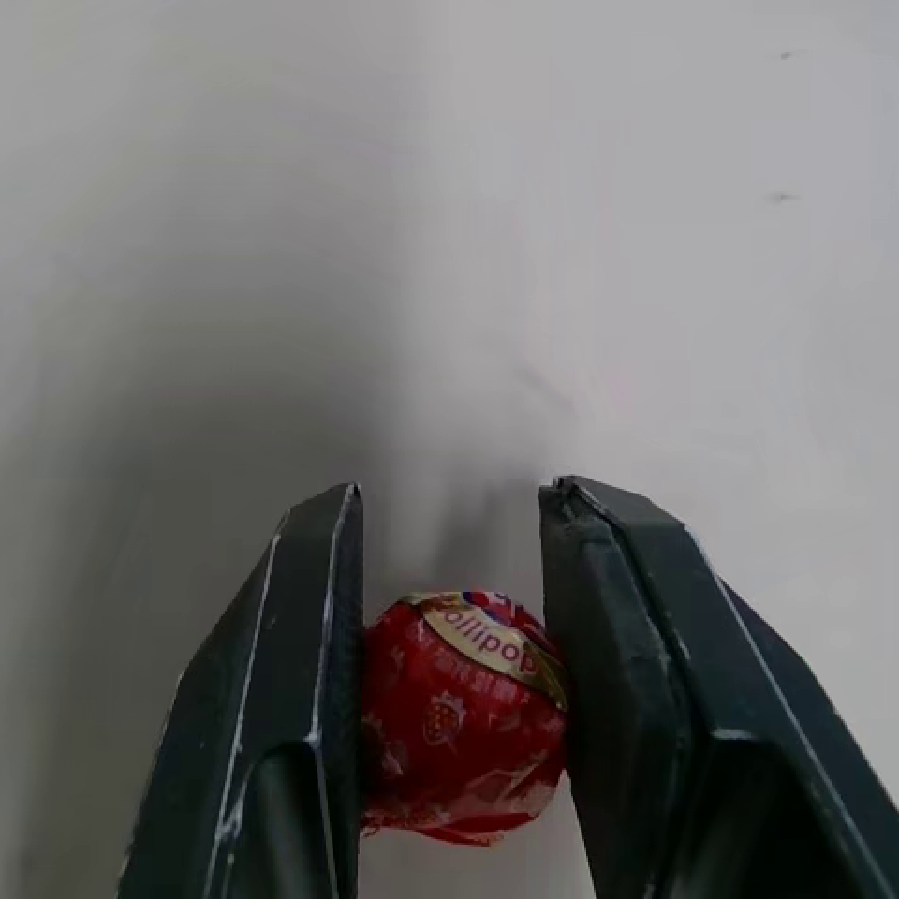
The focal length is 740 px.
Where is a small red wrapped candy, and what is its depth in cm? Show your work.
Location: (465, 710)
Endpoints: (465, 592), (465, 843)
Span in the image = 843 - 592 = 251 px
Actual span ≈ 2.7 cm
Depth = focal length * actual span / span in the image = 740 * 2.7 / 251 = 8.0 cm
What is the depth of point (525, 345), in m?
0.12
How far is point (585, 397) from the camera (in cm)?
12.0
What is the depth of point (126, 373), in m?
0.12
